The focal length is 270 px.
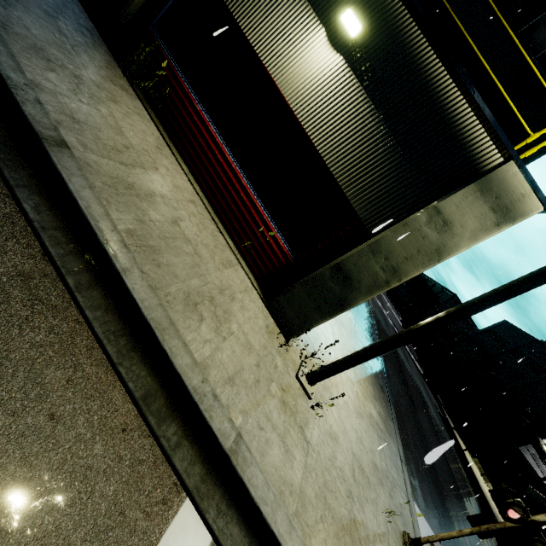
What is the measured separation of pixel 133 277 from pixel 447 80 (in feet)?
19.1

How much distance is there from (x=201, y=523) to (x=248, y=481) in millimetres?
553

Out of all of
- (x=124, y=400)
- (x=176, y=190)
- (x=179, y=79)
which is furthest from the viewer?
(x=179, y=79)

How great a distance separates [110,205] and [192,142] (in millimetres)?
3466

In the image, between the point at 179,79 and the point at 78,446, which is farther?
the point at 179,79

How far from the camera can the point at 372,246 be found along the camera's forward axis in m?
5.18

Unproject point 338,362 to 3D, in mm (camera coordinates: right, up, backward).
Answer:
(1209, -1652, -5059)

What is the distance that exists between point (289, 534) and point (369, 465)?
3626mm

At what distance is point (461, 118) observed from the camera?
466cm

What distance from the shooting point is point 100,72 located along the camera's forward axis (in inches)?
196

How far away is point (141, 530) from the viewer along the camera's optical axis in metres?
2.17

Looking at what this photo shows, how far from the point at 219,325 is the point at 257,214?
288 centimetres

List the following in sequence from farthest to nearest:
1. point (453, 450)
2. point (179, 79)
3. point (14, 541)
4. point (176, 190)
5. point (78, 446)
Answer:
point (453, 450) → point (179, 79) → point (176, 190) → point (78, 446) → point (14, 541)

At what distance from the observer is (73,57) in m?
4.48

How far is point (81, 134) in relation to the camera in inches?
143

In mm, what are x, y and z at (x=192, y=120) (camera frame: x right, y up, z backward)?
(-1795, 3390, -6078)

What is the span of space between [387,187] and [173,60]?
17.8ft

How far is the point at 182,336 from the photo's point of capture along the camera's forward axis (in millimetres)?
3215

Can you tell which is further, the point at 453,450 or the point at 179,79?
the point at 453,450

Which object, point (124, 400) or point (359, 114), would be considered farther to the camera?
point (359, 114)

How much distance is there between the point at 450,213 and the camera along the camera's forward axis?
473cm

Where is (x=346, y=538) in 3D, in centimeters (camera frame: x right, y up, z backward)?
(104, -376, -386)

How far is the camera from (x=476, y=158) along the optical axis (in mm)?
4680
